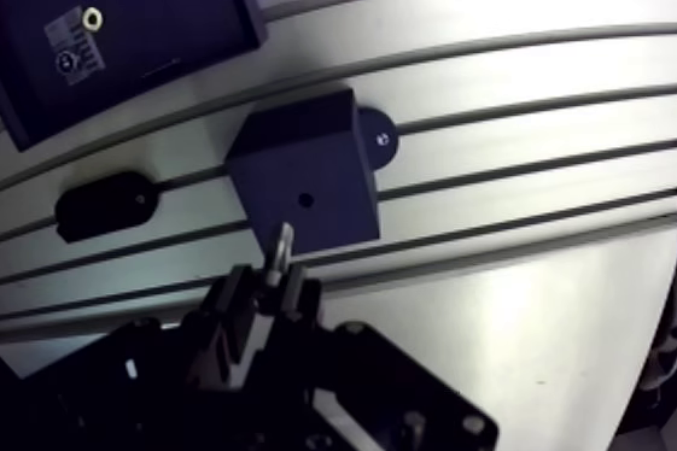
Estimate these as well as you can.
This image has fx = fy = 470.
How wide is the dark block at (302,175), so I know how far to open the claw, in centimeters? 7.6
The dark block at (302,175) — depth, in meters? 0.256
